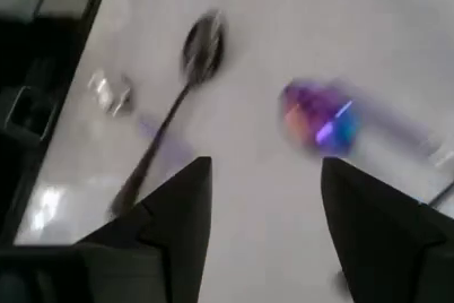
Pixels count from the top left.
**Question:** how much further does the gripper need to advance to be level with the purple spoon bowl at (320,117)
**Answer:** ~16.0 cm.

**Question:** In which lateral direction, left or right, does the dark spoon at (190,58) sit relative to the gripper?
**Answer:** Left.

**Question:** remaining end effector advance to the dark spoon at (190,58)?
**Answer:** ~24.0 cm.

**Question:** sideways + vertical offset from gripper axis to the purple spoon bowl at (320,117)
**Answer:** 5.2 cm right and 4.5 cm down.

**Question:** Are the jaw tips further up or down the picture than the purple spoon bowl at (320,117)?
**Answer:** Down.

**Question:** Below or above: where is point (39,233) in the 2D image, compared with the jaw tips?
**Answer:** Below.

